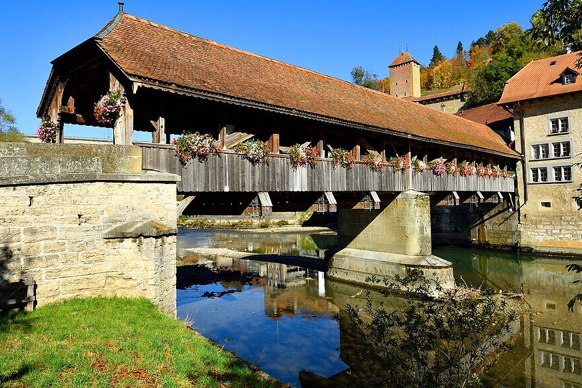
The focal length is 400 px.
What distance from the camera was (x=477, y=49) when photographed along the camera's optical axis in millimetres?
65075

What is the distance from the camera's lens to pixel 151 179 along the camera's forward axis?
6.77m

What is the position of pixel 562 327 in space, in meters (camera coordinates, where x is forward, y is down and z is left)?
(10.27, 3.37, -6.88)

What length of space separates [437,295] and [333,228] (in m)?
21.6

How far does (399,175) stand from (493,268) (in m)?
8.21

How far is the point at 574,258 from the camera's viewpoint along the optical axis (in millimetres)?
19542

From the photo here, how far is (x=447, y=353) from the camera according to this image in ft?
14.6

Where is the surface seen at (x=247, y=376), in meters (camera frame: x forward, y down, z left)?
(4.64, 2.06, 0.49)

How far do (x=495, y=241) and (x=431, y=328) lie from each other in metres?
20.8

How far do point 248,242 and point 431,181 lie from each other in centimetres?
1588

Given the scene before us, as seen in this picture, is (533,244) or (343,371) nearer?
(343,371)

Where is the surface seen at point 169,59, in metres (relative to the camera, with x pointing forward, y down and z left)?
(8.98, -3.02, 2.72)

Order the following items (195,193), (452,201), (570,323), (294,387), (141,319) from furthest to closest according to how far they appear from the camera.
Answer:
(452,201), (570,323), (195,193), (294,387), (141,319)

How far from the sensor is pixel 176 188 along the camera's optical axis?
24.1ft

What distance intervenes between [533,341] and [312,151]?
269 inches

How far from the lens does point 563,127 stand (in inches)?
799

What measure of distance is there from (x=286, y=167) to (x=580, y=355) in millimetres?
7576

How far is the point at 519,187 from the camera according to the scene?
22.0 meters

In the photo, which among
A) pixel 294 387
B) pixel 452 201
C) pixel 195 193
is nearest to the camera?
pixel 294 387

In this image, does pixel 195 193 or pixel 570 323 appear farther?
pixel 570 323

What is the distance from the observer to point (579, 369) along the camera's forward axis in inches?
310

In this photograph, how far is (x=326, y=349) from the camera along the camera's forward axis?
28.6 feet

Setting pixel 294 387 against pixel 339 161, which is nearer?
pixel 294 387
